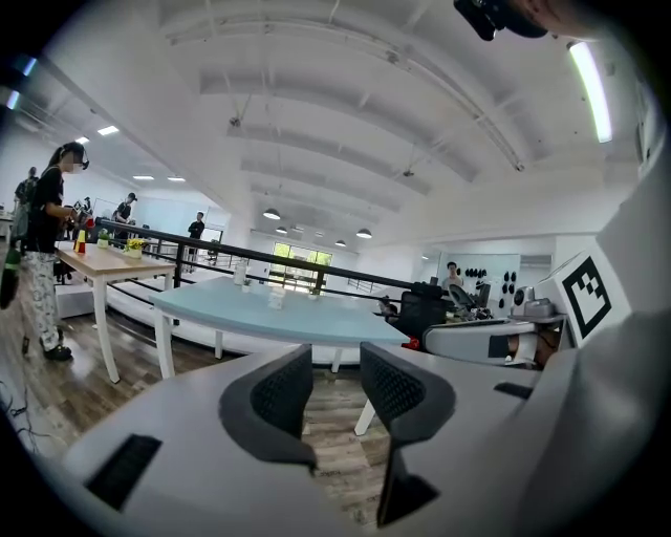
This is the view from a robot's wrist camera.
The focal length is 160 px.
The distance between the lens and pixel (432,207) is 4.0 m.
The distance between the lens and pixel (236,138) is 2.9 m.
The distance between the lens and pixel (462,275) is 4.5 m.
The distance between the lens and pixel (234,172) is 3.8 m.
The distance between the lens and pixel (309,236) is 7.0 m.
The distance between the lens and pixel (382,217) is 6.2 m.
